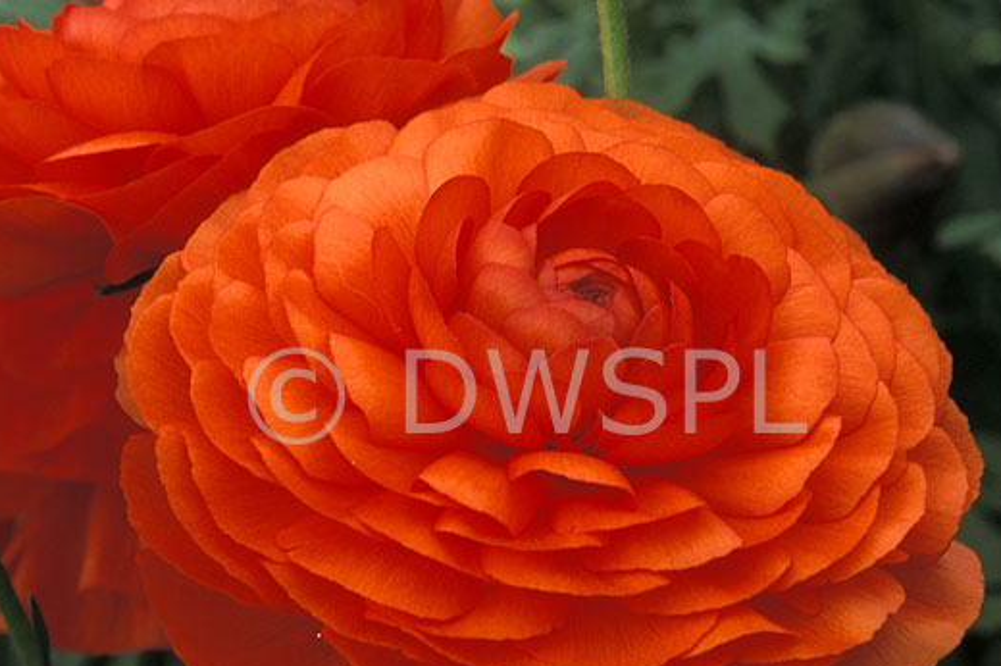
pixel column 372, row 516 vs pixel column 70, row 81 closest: Pixel column 372, row 516
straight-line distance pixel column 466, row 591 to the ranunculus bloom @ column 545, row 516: 0.6 inches
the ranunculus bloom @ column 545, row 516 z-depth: 9.3 inches
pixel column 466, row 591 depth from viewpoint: 8.9 inches
